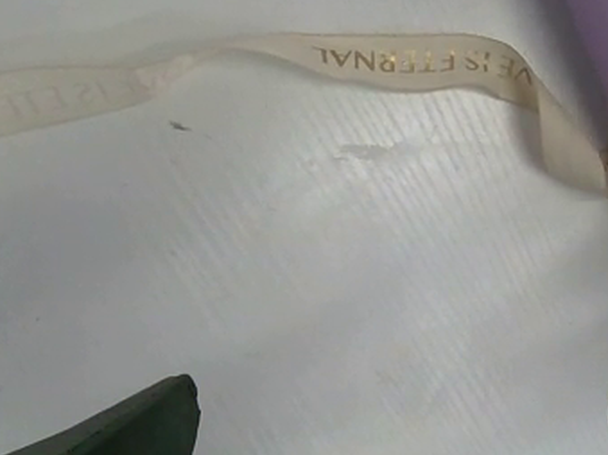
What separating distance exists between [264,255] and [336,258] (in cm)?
3.0

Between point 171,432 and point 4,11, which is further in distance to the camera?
point 4,11

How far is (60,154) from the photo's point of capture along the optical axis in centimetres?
29.3

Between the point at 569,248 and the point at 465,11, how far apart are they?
11.2 centimetres

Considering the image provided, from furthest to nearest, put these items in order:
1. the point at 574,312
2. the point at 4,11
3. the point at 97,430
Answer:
the point at 574,312, the point at 4,11, the point at 97,430

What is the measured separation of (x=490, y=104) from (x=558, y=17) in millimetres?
48

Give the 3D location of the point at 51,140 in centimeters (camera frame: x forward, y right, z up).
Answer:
(29.2, -9.6, 3.2)

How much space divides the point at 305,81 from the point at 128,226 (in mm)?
92

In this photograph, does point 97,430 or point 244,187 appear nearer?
point 97,430

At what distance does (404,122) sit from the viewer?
30.0 cm

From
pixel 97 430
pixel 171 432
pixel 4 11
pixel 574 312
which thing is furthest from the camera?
pixel 574 312

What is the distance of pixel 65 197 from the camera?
294 mm

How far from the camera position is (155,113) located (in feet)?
0.963

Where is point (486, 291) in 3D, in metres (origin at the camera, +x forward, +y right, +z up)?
(0.307, 0.082, -0.028)

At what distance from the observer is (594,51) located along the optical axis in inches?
10.23

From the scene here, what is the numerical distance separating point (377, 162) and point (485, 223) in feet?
0.178

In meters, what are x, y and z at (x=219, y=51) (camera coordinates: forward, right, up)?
(0.293, -0.032, 0.068)

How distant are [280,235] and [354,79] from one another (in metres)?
0.071

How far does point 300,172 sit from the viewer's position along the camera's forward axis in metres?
0.298

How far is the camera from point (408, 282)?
304 mm

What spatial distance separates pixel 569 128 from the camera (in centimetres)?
30.2

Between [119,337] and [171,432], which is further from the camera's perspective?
[119,337]

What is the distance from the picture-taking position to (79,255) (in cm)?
29.6
